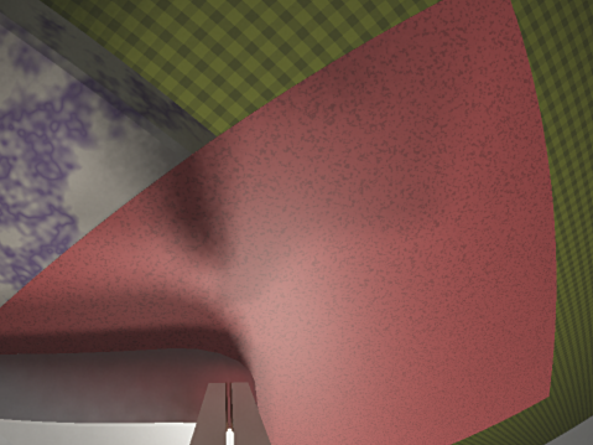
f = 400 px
Q1. how far ahead of the gripper tips is the tray @ x=77, y=402 along its axis
Measure in centimeters. Number only.
A1. 0.9

Q2. how much do we shift the wrist sideways to center the fingers on the tray @ x=77, y=402
Measure in centimeters. Number only. Use signs: + is left.
A2. 6.3

Q3. Tell me the sideways distance I'd have to cover to line up with the spot at pixel x=14, y=316. Measure in centimeters. Number only. Positive means left.
A3. 9.1

